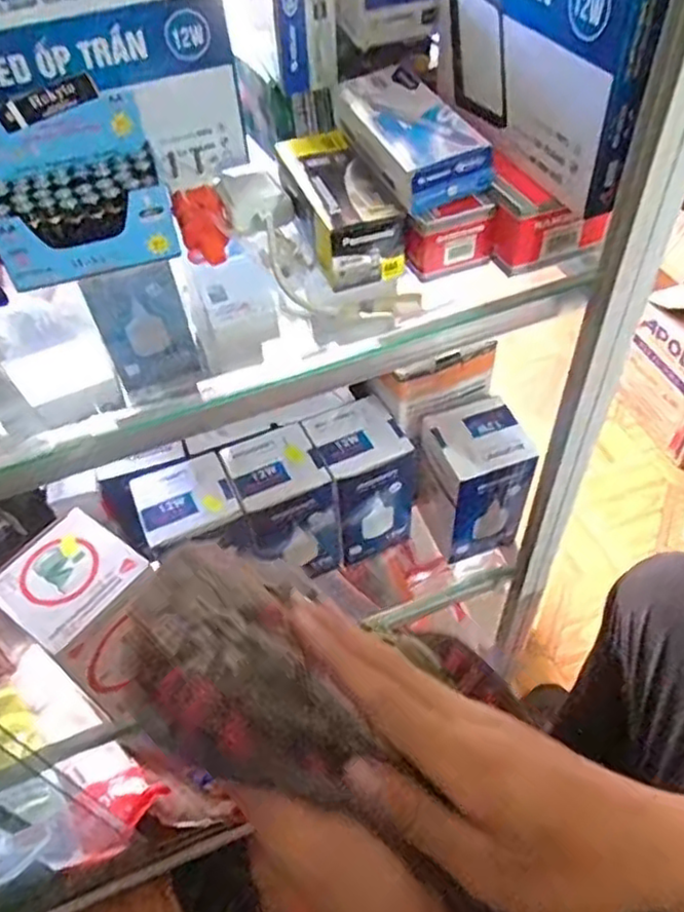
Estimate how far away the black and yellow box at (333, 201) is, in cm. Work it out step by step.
Edges: (314, 134), (378, 282)
Real span ≈ 11.5 cm
Apparent span = √((378 - 314)² + (282 - 134)²) = 161 px
Focal length ≈ 690 px
Depth = focal length · real span / apparent span = 690 · 11.5 / 161 = 49.3 cm
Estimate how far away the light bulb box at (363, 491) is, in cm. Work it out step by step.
Edges: (348, 403), (390, 548)
Real span ≈ 15.6 cm
Apparent span = √((390 - 348)² + (548 - 403)²) = 151 px
Depth = focal length · real span / apparent span = 690 · 15.6 / 151 = 71.3 cm
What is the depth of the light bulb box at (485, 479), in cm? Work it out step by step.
Edges: (479, 399), (478, 554)
Real span ≈ 15.9 cm
Apparent span = √((479 - 478)² + (554 - 399)²) = 155 px
Depth = focal length · real span / apparent span = 690 · 15.9 / 155 = 70.8 cm
